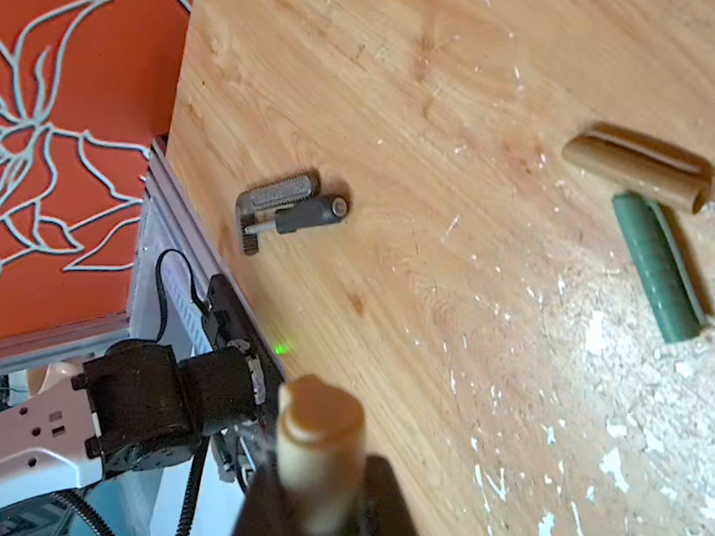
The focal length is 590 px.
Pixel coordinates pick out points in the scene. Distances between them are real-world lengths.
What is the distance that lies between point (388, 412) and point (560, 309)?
0.158 meters

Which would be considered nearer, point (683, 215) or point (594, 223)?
point (683, 215)

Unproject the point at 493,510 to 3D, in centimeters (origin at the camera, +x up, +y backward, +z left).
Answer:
(-12.1, -35.7, -7.3)

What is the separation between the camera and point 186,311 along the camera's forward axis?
67.3cm

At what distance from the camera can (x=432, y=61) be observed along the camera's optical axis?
0.330 meters

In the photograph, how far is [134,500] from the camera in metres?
0.933

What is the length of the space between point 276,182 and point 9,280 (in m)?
0.439

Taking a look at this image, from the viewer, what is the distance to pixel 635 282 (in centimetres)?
26.7

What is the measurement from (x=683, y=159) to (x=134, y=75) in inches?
22.61

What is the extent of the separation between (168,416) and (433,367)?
0.699ft

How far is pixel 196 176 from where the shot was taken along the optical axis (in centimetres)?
61.1

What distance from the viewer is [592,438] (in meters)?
0.299

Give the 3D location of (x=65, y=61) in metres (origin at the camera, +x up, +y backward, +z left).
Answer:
(0.204, -0.578, 0.311)

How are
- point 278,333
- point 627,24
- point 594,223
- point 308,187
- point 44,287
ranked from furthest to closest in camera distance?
point 44,287, point 278,333, point 308,187, point 594,223, point 627,24

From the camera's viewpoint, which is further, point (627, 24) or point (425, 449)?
point (425, 449)

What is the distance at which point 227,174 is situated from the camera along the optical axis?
55.2 centimetres

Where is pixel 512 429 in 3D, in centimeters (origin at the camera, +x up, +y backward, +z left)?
(-7.6, -33.5, -8.0)

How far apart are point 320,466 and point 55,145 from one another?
663mm

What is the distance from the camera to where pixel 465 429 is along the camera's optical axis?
362 millimetres

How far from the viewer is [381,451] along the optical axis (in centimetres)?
43.0

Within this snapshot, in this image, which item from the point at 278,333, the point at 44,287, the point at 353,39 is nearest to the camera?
the point at 353,39

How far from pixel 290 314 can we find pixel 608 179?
29.9 cm

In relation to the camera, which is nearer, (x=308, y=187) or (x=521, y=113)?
(x=521, y=113)
